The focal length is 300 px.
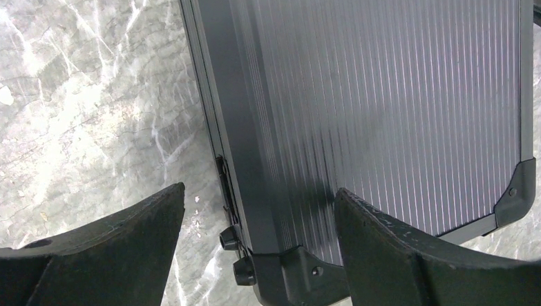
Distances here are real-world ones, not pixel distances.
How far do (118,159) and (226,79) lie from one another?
123mm

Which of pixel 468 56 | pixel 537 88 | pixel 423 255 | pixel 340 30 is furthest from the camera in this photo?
pixel 537 88

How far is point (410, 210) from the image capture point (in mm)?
172

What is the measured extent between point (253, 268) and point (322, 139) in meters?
0.072

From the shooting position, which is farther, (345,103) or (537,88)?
(537,88)

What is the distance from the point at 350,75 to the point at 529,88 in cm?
13.4

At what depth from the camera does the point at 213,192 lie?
0.232 metres

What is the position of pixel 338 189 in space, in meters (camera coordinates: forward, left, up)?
(0.143, -0.033, -0.018)

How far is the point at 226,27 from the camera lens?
124mm

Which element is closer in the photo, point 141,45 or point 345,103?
point 345,103

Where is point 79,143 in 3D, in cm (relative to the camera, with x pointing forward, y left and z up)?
(19.7, 12.7, 0.6)

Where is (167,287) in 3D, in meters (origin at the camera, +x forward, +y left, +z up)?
(0.229, 0.080, -0.104)

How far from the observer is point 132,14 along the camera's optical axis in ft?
0.646

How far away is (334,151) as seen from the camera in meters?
0.150

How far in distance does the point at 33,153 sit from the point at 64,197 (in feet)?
0.110

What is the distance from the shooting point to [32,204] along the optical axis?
192mm

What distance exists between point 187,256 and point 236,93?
0.156 m

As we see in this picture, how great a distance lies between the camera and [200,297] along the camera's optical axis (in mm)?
240

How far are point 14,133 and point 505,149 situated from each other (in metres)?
0.313

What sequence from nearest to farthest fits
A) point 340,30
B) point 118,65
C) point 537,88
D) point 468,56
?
1. point 340,30
2. point 468,56
3. point 118,65
4. point 537,88

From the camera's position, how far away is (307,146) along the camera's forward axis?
144 mm

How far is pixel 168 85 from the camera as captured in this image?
0.691 feet

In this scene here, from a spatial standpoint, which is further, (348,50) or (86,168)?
(86,168)
